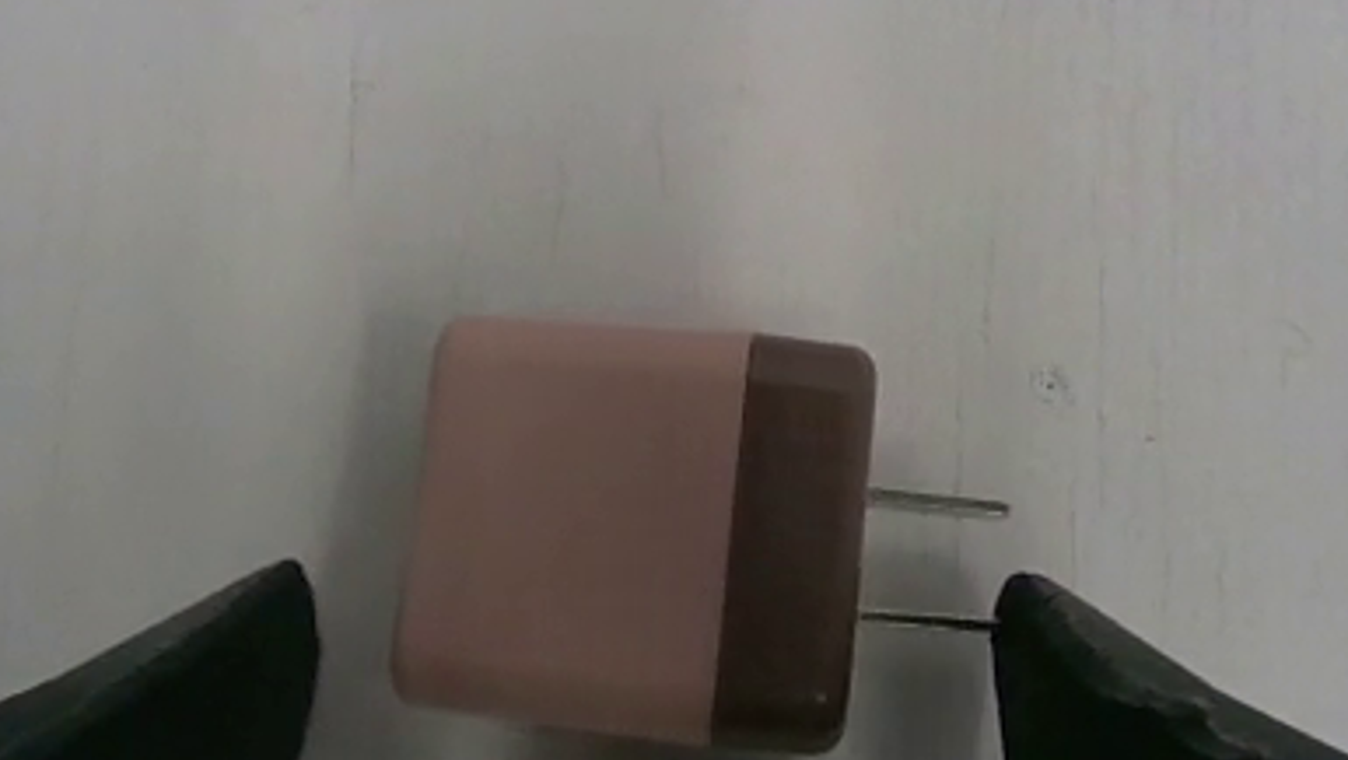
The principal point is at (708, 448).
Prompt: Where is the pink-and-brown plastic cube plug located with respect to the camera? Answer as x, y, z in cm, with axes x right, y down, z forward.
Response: (-0.7, 0.8, 13.1)

